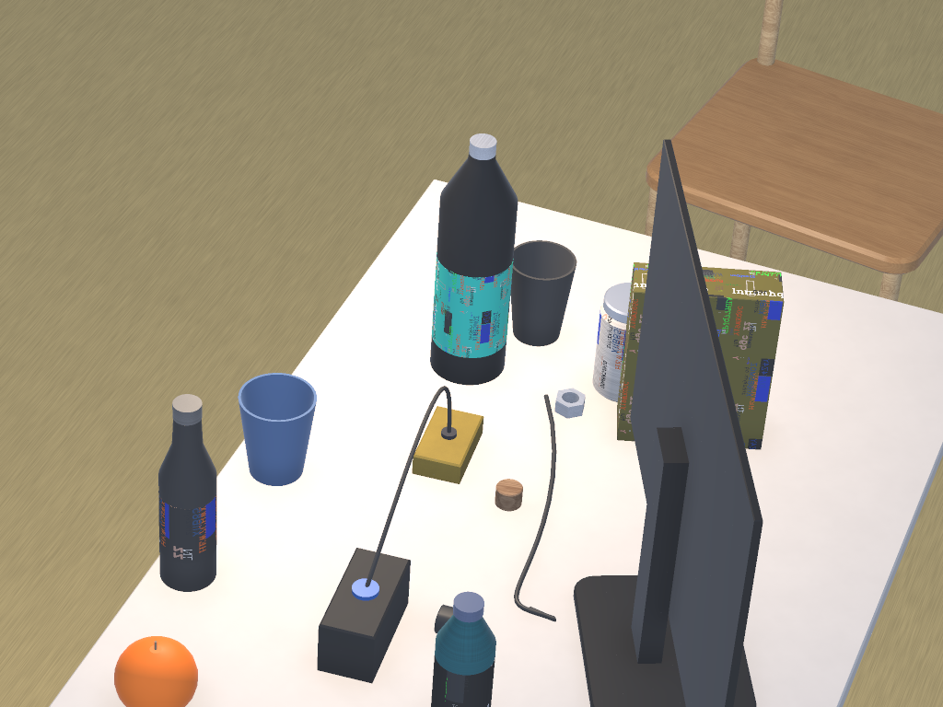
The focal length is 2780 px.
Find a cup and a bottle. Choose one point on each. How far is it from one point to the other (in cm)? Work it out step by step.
Cup: pixel (276, 425), depth: about 301.4 cm
Bottle: pixel (187, 503), depth: about 286.2 cm
Gap in the image plane: about 11.1 cm
Depth gap = 301.4 - 286.2 = 15.2 cm
Straight-line distance = sqrt(gap in the image plane^2 + depth gap^2) = sqrt(11.1^2 + 15.2^2) = 18.8 cm
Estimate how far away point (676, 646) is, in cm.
279.7
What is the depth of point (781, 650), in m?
2.919
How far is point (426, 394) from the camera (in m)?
3.227
